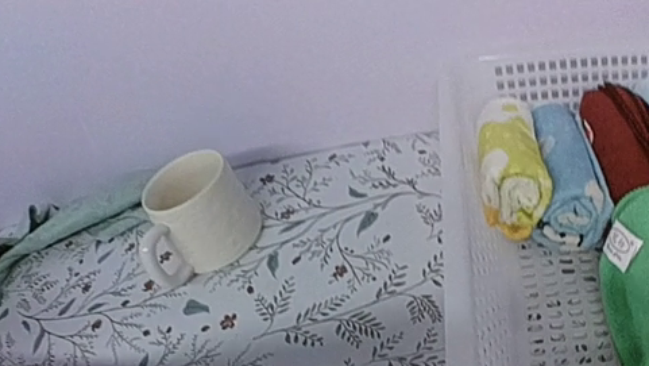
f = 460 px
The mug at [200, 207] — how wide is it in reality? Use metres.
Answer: Approximately 0.110 m
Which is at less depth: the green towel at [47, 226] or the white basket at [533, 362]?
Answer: The white basket
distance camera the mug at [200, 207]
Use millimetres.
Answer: Approximately 395 mm
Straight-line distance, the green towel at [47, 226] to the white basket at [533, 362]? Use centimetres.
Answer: Approximately 62.7 cm
